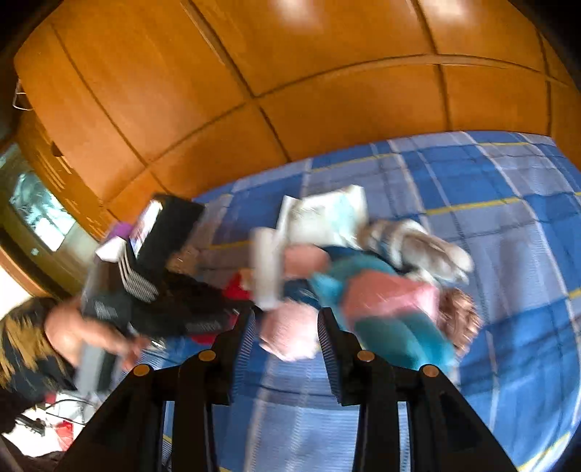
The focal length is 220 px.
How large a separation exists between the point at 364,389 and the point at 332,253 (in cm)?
21.4

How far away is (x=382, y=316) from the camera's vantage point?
12.5 cm

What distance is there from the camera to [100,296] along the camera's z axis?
11.5 centimetres

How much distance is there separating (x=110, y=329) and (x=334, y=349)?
0.156 m

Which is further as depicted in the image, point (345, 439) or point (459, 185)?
point (459, 185)

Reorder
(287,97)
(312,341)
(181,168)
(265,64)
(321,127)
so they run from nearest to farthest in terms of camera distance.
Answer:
1. (312,341)
2. (265,64)
3. (287,97)
4. (321,127)
5. (181,168)

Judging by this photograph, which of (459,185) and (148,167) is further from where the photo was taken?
(148,167)

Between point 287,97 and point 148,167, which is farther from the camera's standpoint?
point 148,167

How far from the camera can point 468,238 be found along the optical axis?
193 mm

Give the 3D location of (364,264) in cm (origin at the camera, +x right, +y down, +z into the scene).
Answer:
(6.6, 0.9, 17.9)

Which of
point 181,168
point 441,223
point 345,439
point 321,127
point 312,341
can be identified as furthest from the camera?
point 181,168

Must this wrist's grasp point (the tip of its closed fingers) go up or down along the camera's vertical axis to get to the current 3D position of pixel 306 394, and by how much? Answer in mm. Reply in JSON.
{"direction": "down", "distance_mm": 91}

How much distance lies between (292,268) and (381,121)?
1.227ft

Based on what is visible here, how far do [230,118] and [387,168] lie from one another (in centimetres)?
34.9

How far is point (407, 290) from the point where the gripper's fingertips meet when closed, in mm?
80

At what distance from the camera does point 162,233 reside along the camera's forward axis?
139mm

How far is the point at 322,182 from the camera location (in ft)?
1.211

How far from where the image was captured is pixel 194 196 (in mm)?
627

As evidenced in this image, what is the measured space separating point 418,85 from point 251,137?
38.6 cm

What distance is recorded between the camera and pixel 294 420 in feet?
0.523

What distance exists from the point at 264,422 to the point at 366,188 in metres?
0.330

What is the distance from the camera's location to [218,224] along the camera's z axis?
423 mm

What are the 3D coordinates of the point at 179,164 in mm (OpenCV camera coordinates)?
(-296, -250, 539)

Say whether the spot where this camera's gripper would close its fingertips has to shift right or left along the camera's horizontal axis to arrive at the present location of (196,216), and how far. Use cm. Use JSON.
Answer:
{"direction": "left", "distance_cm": 6.6}

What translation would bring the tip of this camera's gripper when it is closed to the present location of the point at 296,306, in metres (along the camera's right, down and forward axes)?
(0.008, 0.012, 0.073)

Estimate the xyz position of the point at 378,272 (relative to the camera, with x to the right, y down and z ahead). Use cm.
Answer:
(7.0, 1.4, 15.9)

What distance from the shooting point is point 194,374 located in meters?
0.064
